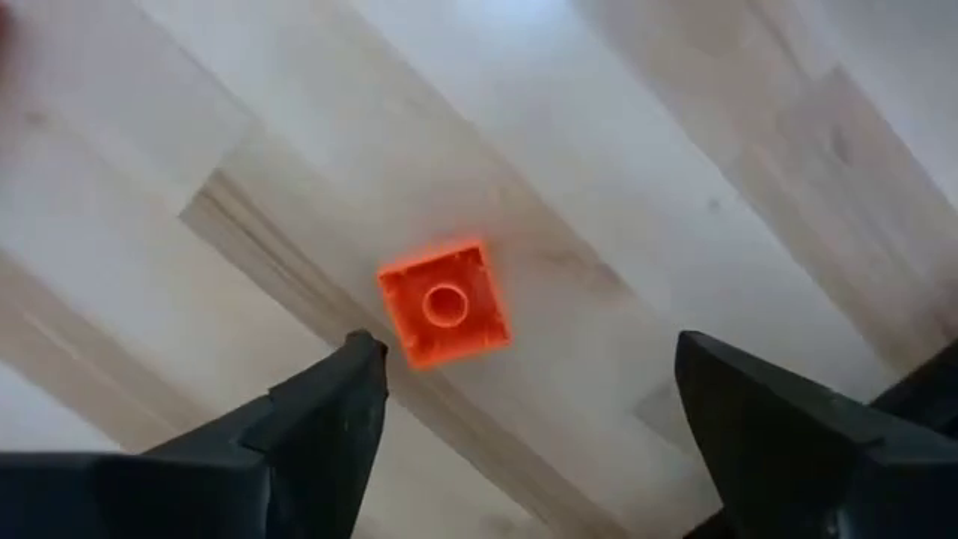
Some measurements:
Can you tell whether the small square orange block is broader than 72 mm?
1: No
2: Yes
1
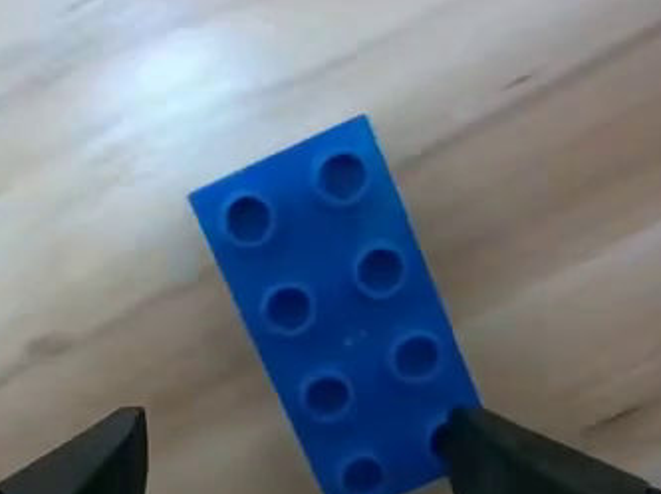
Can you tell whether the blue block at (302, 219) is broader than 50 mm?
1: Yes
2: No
2
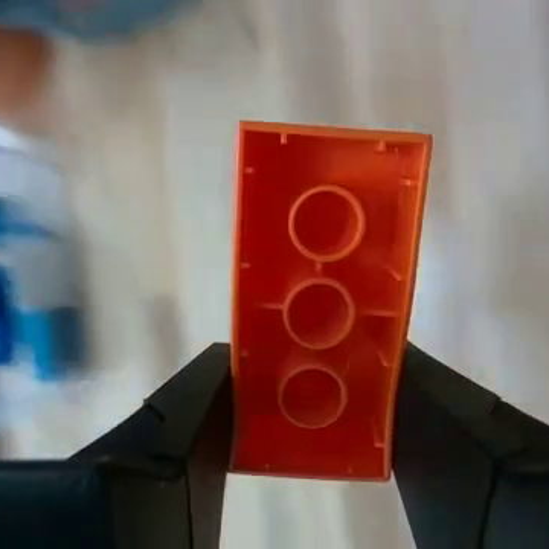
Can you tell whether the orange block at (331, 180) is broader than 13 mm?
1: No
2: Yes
2
